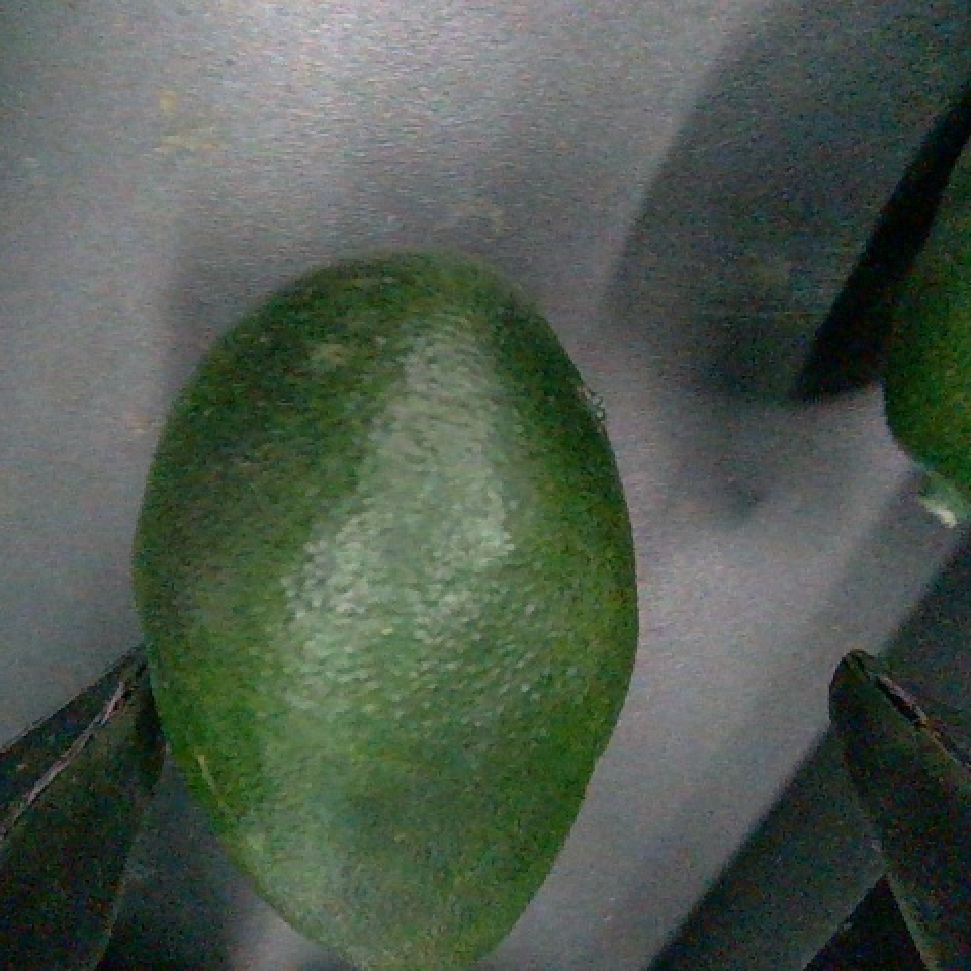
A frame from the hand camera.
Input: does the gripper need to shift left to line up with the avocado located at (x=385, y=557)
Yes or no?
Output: Yes.
